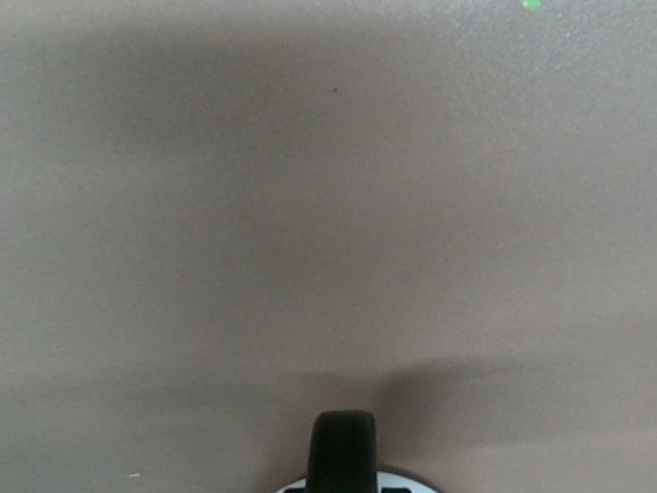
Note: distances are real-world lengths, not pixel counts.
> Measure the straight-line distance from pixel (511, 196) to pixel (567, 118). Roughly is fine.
24 millimeters
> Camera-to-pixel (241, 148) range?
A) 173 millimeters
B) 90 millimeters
A
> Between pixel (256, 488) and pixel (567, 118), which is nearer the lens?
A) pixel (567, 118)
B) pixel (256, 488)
A
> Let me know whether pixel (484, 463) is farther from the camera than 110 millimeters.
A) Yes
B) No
A
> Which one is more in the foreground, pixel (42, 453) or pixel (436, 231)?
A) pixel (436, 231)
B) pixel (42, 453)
A
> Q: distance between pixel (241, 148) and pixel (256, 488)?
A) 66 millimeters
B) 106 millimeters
B
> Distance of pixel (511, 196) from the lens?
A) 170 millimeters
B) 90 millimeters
A
